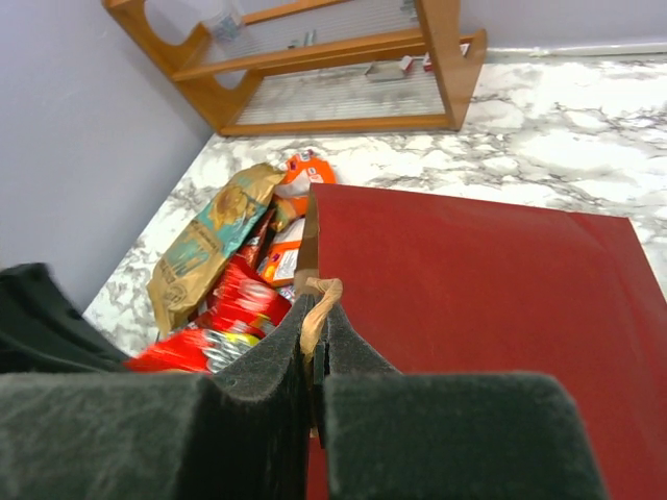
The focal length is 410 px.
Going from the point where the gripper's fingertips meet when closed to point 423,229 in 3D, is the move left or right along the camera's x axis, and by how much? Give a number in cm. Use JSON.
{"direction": "right", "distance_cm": 6.0}

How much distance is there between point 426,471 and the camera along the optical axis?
0.030 metres

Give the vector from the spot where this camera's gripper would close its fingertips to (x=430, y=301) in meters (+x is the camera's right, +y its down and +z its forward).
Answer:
(0.057, 0.008, 0.067)

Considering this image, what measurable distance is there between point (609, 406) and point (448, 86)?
1.383 ft

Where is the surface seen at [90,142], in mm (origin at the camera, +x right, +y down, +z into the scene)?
(-437, -196, 724)

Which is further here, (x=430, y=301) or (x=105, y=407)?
(x=430, y=301)

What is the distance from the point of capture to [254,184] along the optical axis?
58.0 centimetres

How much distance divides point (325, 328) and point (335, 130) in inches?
24.52

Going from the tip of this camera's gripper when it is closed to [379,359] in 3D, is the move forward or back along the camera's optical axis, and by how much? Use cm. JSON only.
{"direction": "back", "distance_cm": 6.3}

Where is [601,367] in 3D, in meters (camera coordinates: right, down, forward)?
(0.151, 0.065, 0.230)

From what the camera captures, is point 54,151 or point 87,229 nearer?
point 54,151

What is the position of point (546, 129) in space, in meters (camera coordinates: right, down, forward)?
(0.271, -0.157, 0.523)

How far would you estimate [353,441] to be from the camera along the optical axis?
3.1 centimetres

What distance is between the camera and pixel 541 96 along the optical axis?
0.554 m

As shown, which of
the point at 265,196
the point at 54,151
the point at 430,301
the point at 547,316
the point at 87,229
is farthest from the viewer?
the point at 87,229

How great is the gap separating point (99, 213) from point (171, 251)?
9.13 inches

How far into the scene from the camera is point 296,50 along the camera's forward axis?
578 mm

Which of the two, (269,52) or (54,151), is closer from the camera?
(269,52)

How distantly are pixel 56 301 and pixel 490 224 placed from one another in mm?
281

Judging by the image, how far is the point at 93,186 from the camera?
748 mm

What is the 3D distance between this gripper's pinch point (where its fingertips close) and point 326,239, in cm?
7.2

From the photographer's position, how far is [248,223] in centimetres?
54.5

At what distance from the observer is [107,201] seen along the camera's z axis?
0.774 metres

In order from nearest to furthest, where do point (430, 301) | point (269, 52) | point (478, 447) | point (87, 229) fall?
point (478, 447)
point (430, 301)
point (269, 52)
point (87, 229)

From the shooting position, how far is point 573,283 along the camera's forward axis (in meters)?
0.259

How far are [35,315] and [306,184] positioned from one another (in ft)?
1.311

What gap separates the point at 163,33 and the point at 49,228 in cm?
39.5
